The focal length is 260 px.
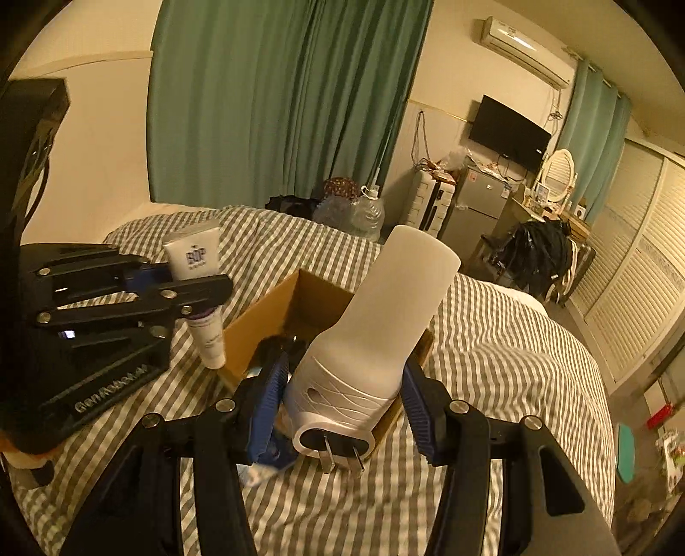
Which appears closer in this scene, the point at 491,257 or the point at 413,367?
the point at 413,367

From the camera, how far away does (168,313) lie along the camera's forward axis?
9.2 centimetres

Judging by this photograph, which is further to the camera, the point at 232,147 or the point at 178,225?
the point at 232,147

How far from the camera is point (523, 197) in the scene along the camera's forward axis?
1785 mm

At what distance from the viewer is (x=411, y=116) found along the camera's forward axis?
180.5cm

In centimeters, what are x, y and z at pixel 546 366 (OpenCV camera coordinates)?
(37.8, 14.8, 36.3)

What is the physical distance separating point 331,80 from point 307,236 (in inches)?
78.60

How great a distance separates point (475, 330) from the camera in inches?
19.59

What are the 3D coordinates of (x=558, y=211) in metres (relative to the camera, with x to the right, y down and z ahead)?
(1.977, -0.693, 1.739)

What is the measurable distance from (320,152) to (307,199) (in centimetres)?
47.4

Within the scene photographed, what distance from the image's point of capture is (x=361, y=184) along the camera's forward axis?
91.04 inches

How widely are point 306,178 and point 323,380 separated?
2468mm

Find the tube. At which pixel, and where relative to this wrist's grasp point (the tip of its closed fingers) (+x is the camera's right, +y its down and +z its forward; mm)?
(195, 257), offset (-79, -52, -5)

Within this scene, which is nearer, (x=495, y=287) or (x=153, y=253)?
(x=153, y=253)

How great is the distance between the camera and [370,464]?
0.285m

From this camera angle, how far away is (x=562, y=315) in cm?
191.8

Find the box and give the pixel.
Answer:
(253,325)

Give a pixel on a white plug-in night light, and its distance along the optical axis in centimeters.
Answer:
(377, 325), 9.6 centimeters

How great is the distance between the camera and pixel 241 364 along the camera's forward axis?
35.0 cm

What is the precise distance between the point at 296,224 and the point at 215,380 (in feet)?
1.308
